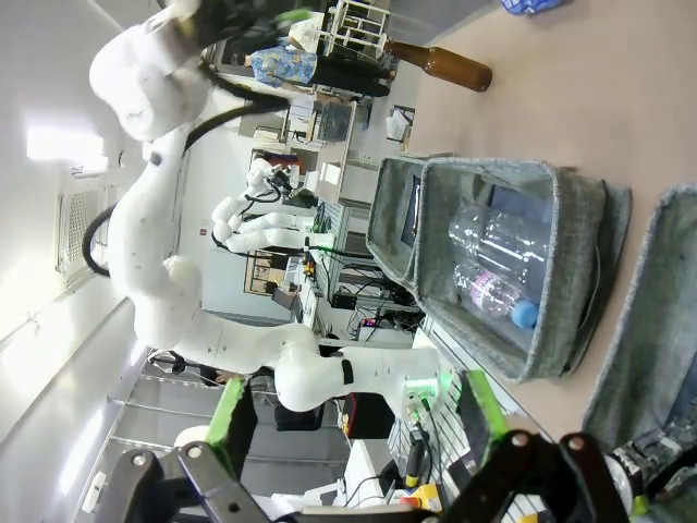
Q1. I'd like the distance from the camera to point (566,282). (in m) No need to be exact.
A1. Looks like 0.32 meters.

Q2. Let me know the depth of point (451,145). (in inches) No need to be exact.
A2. Point (451,145) sits about 29 inches away.

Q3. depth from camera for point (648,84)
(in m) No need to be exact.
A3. 0.28 meters.

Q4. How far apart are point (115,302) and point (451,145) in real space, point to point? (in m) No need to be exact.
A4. It comes to 3.69 meters.

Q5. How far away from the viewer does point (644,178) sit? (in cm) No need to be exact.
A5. Approximately 30 centimeters.

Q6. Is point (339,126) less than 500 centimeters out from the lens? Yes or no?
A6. yes

